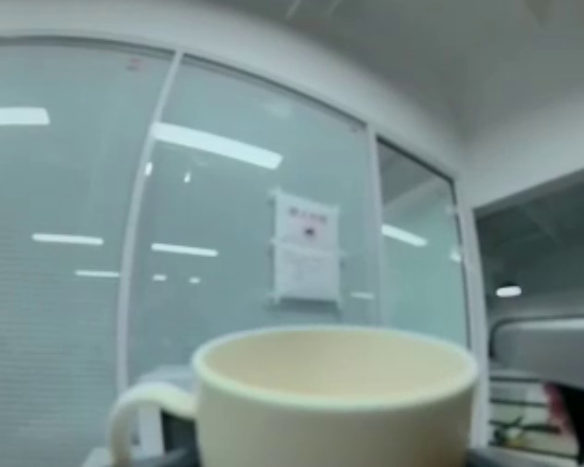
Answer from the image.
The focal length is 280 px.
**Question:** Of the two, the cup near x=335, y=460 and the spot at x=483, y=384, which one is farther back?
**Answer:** It's the spot at x=483, y=384.

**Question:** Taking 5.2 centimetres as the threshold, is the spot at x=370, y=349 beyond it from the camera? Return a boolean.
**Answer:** true

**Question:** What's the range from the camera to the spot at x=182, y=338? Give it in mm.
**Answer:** Approximately 861 millimetres.

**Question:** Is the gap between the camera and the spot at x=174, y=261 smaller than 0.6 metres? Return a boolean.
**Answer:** false

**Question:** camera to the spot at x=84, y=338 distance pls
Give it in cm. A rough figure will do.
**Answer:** About 74 centimetres from the camera.

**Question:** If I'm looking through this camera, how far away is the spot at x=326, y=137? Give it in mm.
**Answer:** It's roughly 1475 millimetres from the lens.

